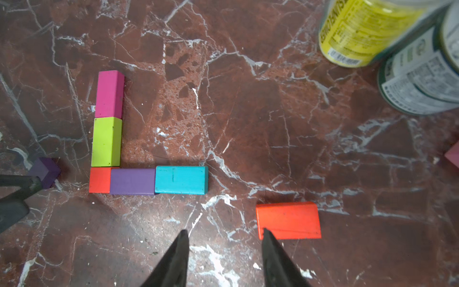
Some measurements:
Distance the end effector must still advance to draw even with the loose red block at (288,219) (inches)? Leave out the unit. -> 2.0
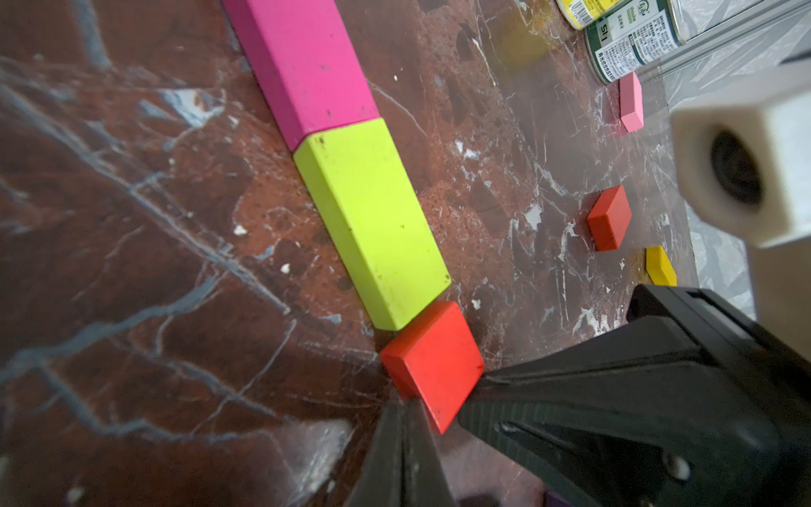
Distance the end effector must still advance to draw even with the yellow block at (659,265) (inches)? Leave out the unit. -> 8.0
